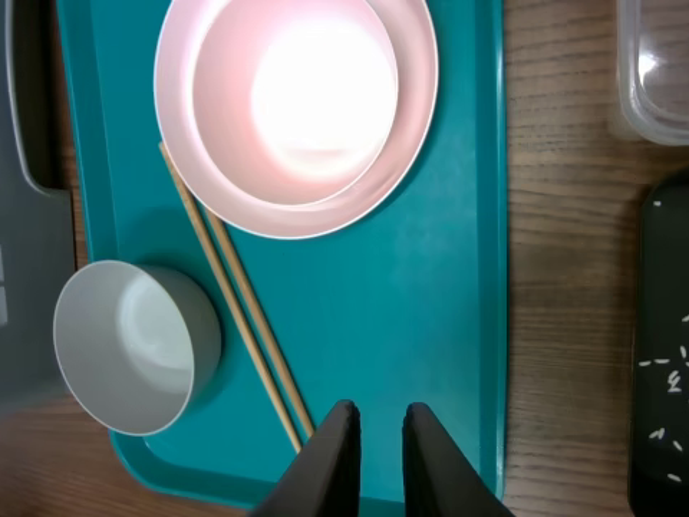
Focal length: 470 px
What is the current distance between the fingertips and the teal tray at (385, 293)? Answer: 8.1 inches
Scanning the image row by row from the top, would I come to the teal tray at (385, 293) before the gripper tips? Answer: yes
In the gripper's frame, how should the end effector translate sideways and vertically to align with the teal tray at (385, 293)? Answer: 0.1 inches right / 3.0 inches down
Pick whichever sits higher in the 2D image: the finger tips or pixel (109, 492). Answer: the finger tips
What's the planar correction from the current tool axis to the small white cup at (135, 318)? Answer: 7.5 inches left / 4.8 inches down
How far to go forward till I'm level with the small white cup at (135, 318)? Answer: 9.2 inches
